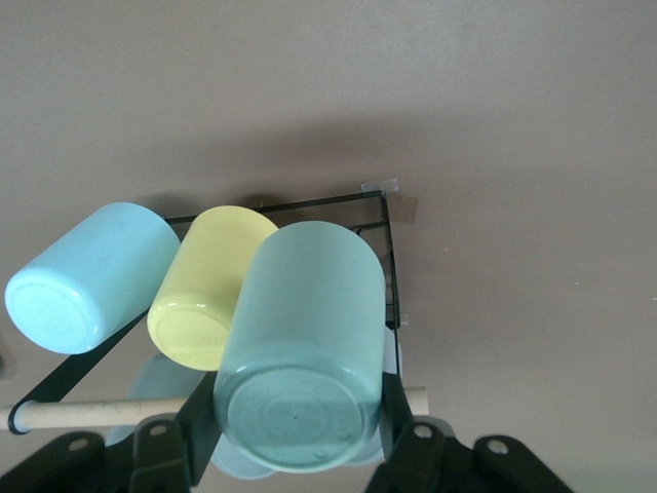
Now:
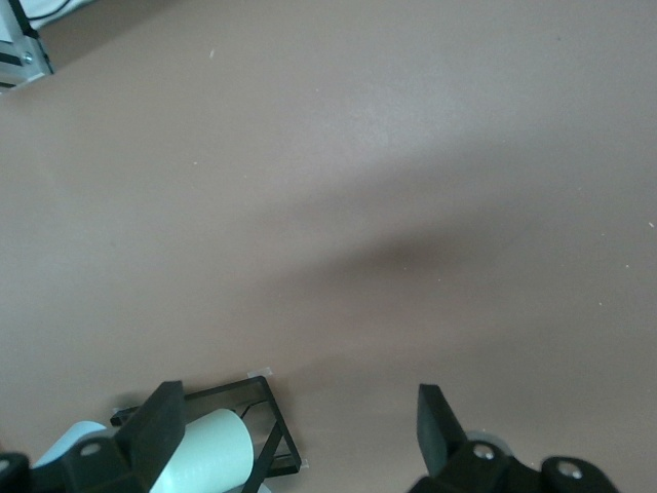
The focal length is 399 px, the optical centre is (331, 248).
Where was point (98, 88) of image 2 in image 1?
out of view
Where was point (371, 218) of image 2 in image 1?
out of view
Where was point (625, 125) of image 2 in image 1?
out of view
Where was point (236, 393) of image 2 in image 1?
[332, 214]
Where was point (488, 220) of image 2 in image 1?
out of view
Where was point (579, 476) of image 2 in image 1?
on the gripper
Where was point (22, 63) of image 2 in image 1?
out of view
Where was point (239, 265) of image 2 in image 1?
[399, 2]
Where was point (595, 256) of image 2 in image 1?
out of view
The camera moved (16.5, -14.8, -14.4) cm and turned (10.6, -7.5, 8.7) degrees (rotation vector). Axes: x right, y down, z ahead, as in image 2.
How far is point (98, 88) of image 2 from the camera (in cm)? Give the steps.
In image 1: out of view, so can't triangulate
Estimated depth ~ 42.2 cm
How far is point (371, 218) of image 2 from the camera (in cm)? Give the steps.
In image 1: out of view, so can't triangulate
Estimated depth ~ 40.6 cm
